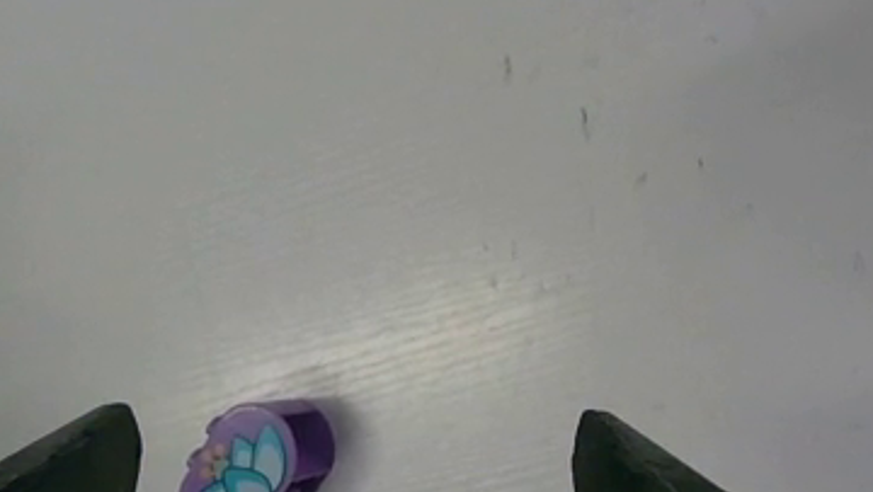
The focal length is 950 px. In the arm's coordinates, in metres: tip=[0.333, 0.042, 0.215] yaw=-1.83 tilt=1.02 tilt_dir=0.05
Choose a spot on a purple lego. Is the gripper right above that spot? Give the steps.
Purple lego: pixel (250, 476)
Going straight down, the gripper lands at: (631, 403)
Gap right in the image ≈ -0.134 m
Gap up in the image ≈ -0.028 m
Image right, in the arm's axes = (cos(yaw), sin(yaw)) = (cos(-1.83), sin(-1.83)) = (-0.256, -0.967)
Image up, in the arm's axes = (-sin(yaw), cos(yaw)) = (0.967, -0.256)
Move = gap right · image right + gap up · image up = -0.134 · (-0.256, -0.967) + (-0.028) · (0.967, -0.256) = (0.007, 0.137) m
New position = tip + move = (0.333, 0.042) + (0.007, 0.137) = (0.340, 0.179) m
Length of the move = √(0.007² + 0.137²) = 0.137 m
Lined up (within 0.02 m)? 0.137 ≥ 0.02, so no
